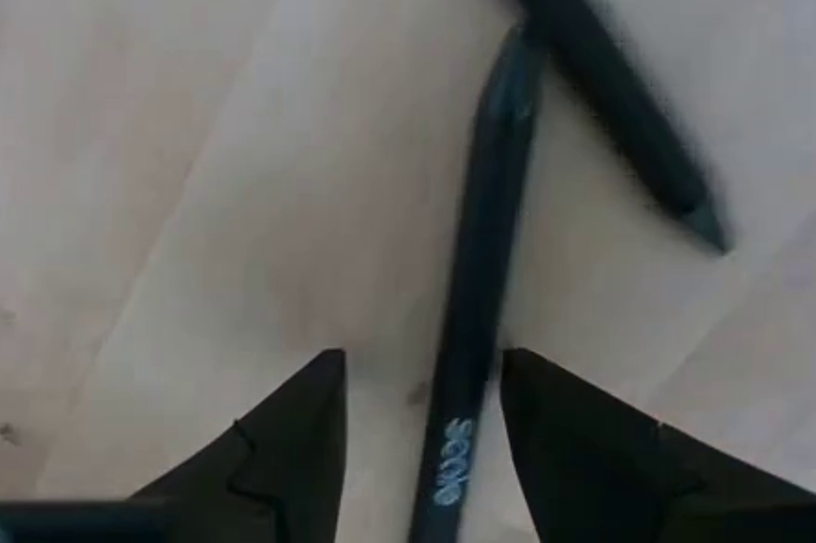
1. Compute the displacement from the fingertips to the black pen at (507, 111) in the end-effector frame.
0.4 in right, then 1.9 in up, then 0.1 in back.
